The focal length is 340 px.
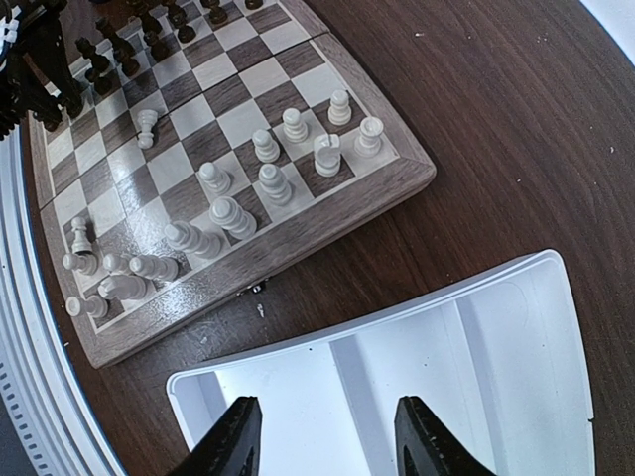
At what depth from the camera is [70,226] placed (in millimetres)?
214

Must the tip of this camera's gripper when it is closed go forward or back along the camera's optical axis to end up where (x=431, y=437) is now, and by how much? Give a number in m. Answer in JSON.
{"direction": "back", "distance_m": 0.025}

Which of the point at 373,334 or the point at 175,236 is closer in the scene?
the point at 175,236

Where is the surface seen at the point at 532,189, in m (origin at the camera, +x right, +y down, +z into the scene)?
(0.171, -0.037, 0.236)

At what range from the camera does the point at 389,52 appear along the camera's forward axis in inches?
10.28

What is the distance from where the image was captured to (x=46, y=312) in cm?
22.8

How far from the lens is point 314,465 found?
20.3cm

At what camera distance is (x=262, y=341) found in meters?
0.22

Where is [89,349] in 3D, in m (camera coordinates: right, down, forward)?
(-0.172, 0.084, 0.198)

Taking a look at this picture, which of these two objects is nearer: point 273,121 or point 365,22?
point 273,121

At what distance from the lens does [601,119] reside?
24.8 centimetres

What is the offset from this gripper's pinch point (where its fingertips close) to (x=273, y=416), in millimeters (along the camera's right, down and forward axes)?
(-36, 71, 118)

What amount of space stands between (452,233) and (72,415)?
354mm

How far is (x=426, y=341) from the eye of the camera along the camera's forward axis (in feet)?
0.71

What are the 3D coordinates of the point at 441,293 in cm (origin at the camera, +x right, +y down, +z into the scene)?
(7.4, 3.6, 20.0)

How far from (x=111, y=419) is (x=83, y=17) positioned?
0.46m

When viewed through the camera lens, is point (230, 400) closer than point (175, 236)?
No

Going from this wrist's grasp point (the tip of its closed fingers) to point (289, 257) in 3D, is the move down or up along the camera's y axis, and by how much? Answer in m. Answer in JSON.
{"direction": "up", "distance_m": 0.041}

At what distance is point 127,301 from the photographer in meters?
0.20

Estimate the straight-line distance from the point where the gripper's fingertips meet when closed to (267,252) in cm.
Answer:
12.9

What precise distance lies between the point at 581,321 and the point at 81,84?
492mm

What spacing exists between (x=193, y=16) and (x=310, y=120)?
0.16 metres

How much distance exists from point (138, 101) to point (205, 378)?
22.1cm

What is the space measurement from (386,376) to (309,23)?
276 mm

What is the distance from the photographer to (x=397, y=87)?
0.833 feet
